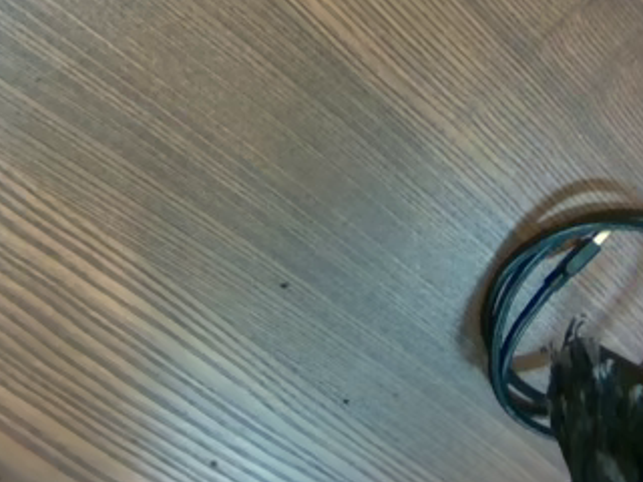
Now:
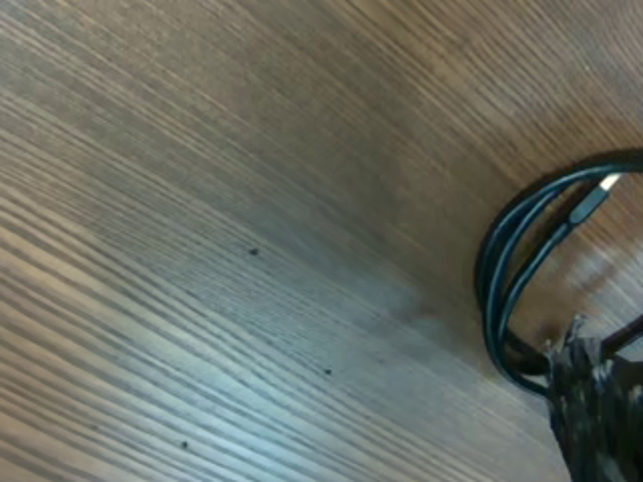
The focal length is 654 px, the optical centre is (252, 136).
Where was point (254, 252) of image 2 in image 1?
[284, 285]
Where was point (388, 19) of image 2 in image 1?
[407, 89]
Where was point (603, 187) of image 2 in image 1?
[596, 242]
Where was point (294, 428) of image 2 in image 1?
[313, 455]
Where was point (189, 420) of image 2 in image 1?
[219, 440]
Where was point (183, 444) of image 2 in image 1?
[212, 463]
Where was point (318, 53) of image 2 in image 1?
[347, 115]
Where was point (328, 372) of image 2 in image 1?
[346, 402]
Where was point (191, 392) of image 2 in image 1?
[222, 413]
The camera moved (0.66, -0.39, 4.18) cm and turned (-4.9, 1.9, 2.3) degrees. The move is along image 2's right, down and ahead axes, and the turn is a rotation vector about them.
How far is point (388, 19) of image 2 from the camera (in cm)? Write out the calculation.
Match in image 1: (407, 89)
Lens distortion: small
Corrected for the turn = (407, 89) rotated by (4.9, -1.9, -2.3) degrees = (383, 27)
Shift in y = 27 - 19 = 8 px, too small to triangulate
Depth by eye ~ 22.6 cm
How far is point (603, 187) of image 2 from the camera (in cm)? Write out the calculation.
Match in image 1: (596, 242)
Lens distortion: small
Corrected for the turn = (596, 242) rotated by (4.9, -1.9, -2.3) degrees = (569, 171)
Shift in x = 569 - 603 = -34 px
Pixels from centre = 569 - 252 = 317 px
Depth = (focal length * move right - pixels from centre * move ahead) / shift = (654 * 0.66 - 317 * 4.18) / (-34) = (431.64 - 1325.06) / (-34) = -893.42 / (-34) = 26.3 cm
